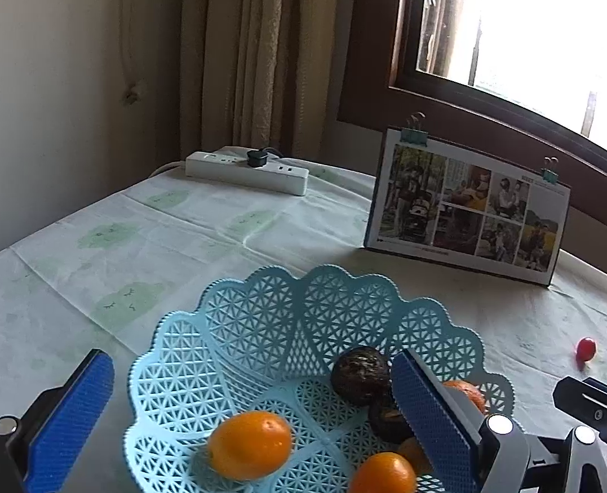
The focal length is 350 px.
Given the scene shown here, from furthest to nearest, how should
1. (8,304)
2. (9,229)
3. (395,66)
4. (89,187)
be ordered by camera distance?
1. (395,66)
2. (89,187)
3. (9,229)
4. (8,304)

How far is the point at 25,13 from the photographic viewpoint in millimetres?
358

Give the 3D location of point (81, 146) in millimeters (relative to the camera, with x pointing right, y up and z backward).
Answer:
(-464, 221, -605)

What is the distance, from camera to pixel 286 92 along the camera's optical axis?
75.3cm

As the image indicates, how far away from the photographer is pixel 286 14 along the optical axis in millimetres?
646

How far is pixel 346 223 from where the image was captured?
452 millimetres

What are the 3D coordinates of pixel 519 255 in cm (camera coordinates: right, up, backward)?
(29.3, -1.0, -40.0)

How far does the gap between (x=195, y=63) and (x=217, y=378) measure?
0.77 meters

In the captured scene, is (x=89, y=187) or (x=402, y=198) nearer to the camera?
(x=402, y=198)

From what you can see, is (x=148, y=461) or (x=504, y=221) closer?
(x=148, y=461)

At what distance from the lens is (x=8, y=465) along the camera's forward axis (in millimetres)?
40

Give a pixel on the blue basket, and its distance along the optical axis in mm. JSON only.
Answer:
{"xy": [253, 338], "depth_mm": 225}

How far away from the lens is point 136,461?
4.35 inches

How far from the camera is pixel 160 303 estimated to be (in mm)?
263

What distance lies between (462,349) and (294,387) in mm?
119

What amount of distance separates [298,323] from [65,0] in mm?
715

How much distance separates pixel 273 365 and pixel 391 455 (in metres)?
0.10

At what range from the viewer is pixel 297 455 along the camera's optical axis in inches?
6.88
